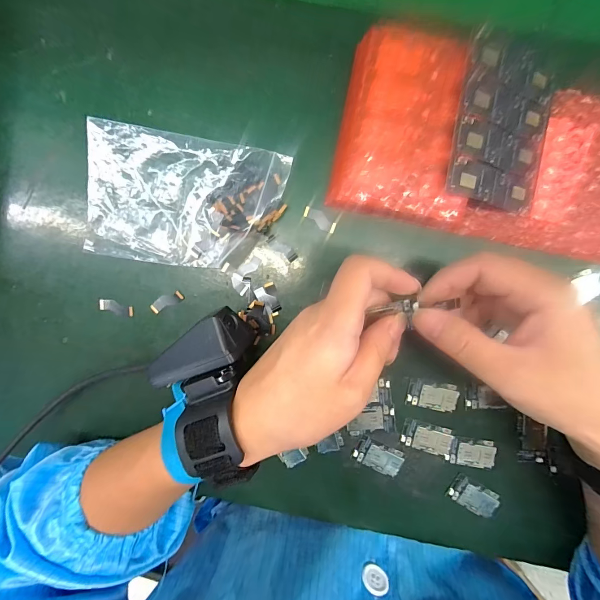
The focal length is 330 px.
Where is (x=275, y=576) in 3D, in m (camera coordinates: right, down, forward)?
(-0.017, 0.192, 0.228)

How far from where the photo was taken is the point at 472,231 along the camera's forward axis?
24.5cm

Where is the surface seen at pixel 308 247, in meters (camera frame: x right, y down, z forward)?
(0.006, -0.040, 0.253)

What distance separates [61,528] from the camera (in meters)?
0.205

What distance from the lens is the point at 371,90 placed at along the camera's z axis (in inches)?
8.48

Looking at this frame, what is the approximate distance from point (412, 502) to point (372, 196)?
0.242 metres

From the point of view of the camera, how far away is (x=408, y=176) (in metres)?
0.219

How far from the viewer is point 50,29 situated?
247mm

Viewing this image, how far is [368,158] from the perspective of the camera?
0.712 ft

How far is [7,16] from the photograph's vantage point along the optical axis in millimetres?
247

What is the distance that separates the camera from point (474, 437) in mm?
259

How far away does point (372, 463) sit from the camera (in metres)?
0.262

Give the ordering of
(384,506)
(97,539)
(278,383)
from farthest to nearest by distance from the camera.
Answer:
(384,506)
(97,539)
(278,383)

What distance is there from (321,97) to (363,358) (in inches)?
7.52

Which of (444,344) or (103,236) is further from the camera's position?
(103,236)

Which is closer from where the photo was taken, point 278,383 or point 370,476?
point 278,383

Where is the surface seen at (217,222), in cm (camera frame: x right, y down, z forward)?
(-6.3, -5.9, 24.9)

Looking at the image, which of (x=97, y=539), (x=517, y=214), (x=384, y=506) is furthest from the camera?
(x=384, y=506)

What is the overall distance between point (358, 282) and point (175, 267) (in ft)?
0.504

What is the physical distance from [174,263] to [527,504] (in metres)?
0.343

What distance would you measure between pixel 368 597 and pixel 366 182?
0.949 ft

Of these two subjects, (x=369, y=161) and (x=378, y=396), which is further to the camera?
(x=378, y=396)

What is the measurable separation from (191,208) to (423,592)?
1.134 feet
